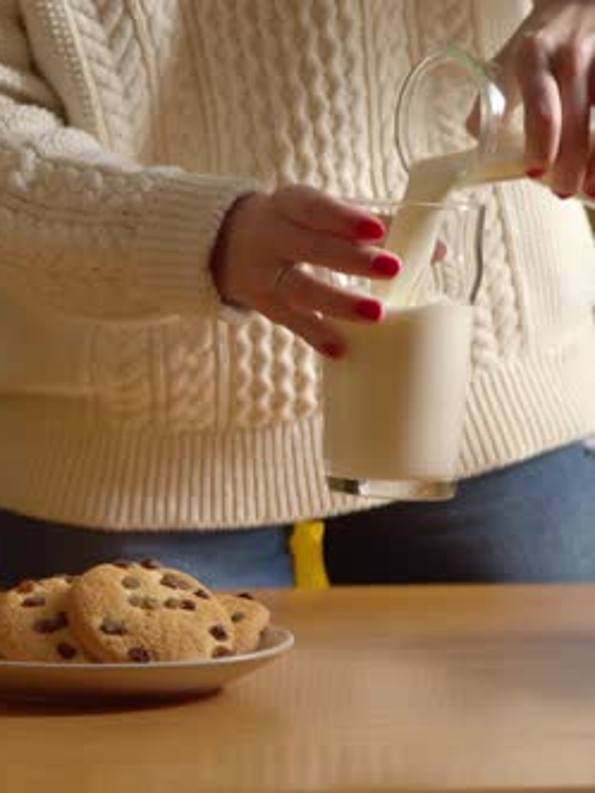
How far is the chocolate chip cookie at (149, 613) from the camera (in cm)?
182.7
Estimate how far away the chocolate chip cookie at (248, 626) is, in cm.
187.5
